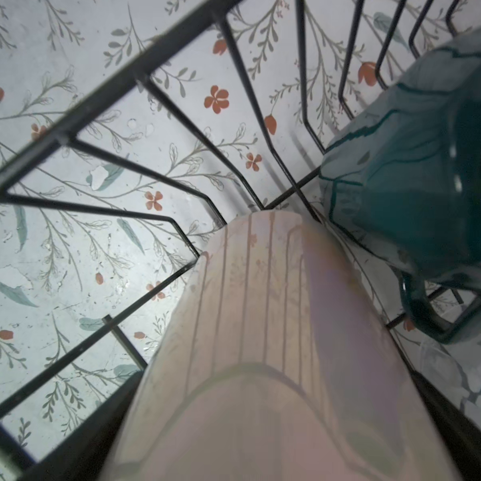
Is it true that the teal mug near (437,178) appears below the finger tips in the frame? no
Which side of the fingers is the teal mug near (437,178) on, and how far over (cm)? right by 3.9 cm
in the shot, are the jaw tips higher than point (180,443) yes
